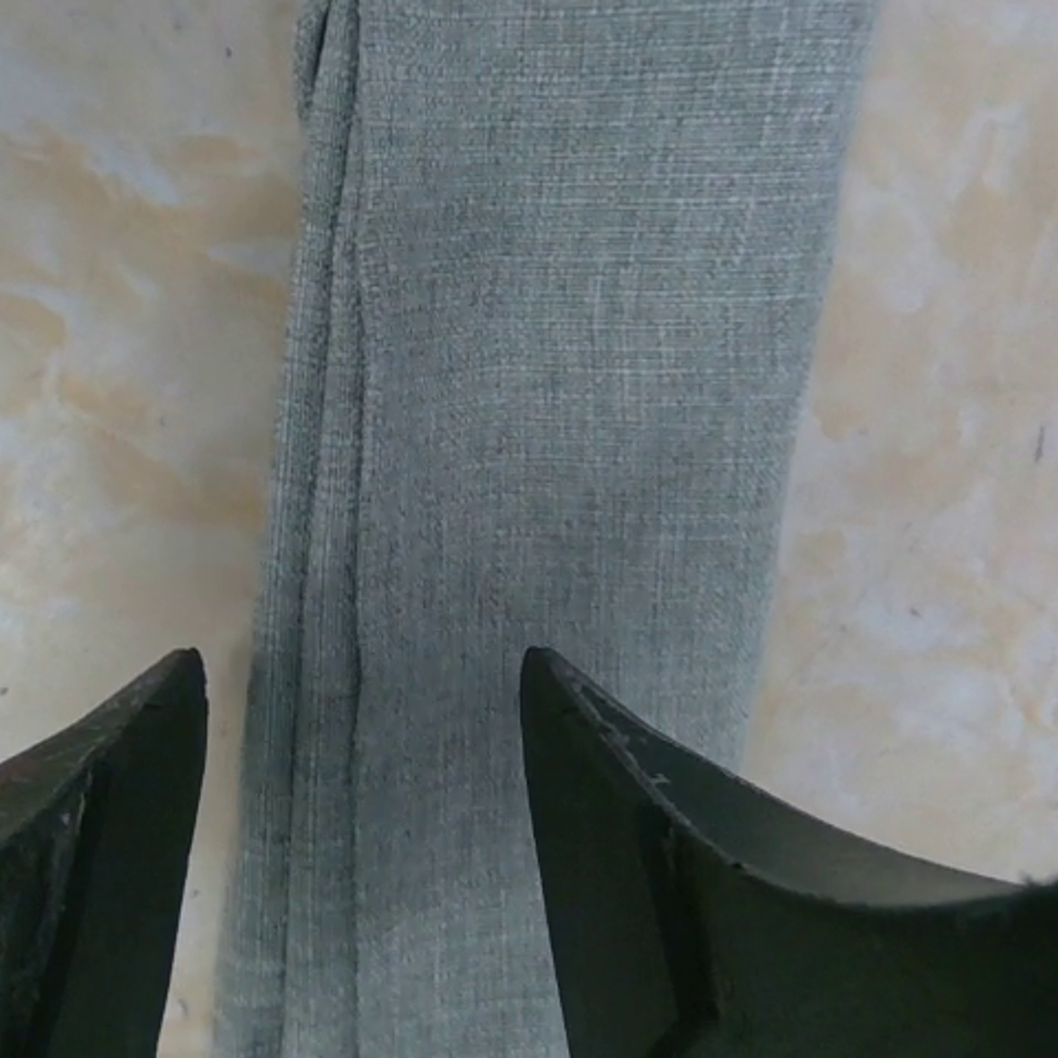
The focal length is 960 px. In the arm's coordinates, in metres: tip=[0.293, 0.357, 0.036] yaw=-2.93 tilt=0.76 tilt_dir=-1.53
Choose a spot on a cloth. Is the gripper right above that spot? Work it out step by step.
Cloth: at (571, 153)
Going straight down, the gripper lands at: (352, 647)
Error right in the image ≈ 0.033 m
Error up in the image ≈ 0.080 m
Image right, in the arm's axes = (cos(yaw), sin(yaw)) = (cos(-2.93), sin(-2.93)) = (-0.978, -0.210)
Image up, in the arm's axes = (-sin(yaw), cos(yaw)) = (0.210, -0.978)
Move = error right × image right + error up × image up = 0.033 × (-0.978, -0.210) + 0.080 × (0.210, -0.978) = (-0.015, -0.085) m
Goal = tip + move = (0.293, 0.357) + (-0.015, -0.085) = (0.278, 0.272) m
Distance to move = √((-0.015)² + (-0.085)²) = 0.086 m
Lined up (within 0.02 m)? 0.086 ≥ 0.02, so no
